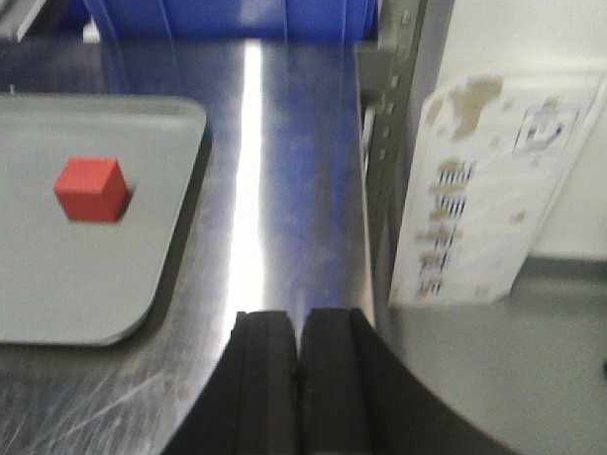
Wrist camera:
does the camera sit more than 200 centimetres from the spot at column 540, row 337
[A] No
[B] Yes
A
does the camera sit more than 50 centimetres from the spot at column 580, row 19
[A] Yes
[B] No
A
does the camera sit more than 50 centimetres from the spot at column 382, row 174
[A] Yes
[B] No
A
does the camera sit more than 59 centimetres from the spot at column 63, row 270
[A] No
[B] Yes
A
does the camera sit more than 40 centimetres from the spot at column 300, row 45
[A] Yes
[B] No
A
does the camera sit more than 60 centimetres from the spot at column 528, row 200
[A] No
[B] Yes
B
